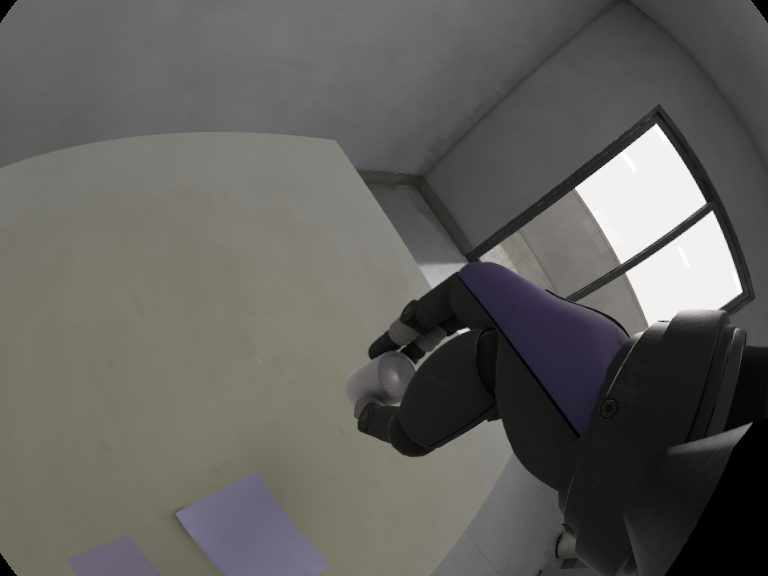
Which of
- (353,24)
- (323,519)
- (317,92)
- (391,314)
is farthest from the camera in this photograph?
(317,92)

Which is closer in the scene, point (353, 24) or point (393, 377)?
point (393, 377)

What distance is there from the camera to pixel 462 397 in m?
0.077

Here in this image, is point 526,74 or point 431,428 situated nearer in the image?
point 431,428

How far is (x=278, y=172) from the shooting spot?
1.475 ft

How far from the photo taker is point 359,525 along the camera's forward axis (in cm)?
24.7

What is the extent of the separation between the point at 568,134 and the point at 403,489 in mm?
2231

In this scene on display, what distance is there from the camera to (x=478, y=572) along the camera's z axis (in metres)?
0.923

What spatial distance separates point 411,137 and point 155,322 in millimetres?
1915

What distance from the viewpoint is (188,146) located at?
1.155 ft

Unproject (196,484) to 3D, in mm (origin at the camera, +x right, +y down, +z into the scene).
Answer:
(-180, 189, 181)

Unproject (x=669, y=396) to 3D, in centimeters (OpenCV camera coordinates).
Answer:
(4.4, 1.7, 2.5)

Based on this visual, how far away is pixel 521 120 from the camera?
169.5cm

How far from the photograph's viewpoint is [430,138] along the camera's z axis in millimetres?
1875

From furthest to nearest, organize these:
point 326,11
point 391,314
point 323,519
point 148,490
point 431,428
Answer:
1. point 326,11
2. point 391,314
3. point 323,519
4. point 148,490
5. point 431,428

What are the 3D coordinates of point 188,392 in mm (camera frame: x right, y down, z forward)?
(-198, 106, 223)

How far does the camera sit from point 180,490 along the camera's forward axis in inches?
6.58

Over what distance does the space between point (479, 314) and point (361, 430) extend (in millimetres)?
81

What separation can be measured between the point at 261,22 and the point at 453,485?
1322 mm

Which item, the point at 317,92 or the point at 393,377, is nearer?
the point at 393,377

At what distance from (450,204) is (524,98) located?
1.117 metres

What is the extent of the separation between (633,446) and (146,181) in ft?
1.613

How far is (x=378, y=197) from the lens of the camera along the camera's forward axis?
201.6cm
